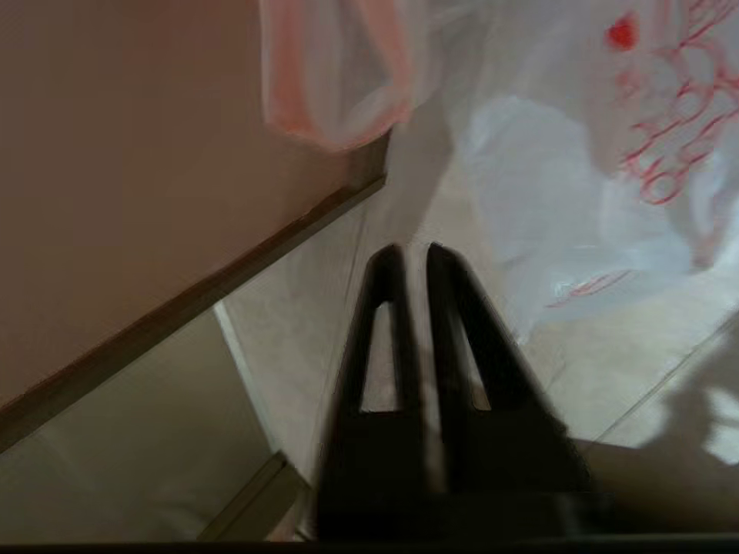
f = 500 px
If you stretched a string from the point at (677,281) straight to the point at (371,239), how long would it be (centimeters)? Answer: 28
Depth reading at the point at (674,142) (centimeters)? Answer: 26
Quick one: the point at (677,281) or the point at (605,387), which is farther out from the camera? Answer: point at (605,387)
